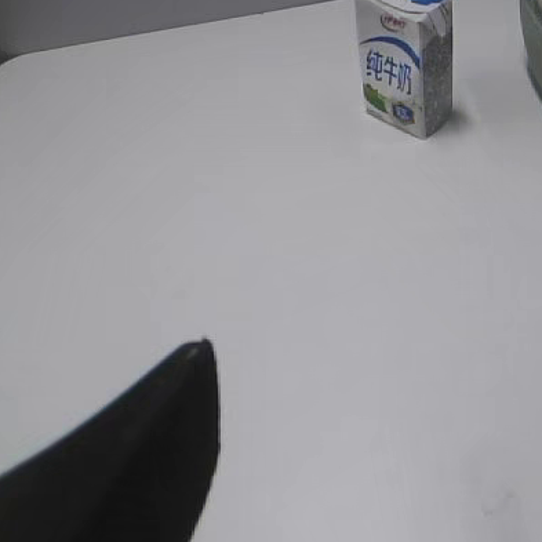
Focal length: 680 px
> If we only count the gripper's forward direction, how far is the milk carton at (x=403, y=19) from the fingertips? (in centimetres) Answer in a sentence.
Only counting the approach direction, the milk carton at (x=403, y=19) is forward of the fingertip plane by 37.5 centimetres.
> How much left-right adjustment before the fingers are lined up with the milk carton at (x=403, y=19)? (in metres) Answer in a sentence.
The lateral offset of the milk carton at (x=403, y=19) from the gripper fingertips is 0.017 metres right.
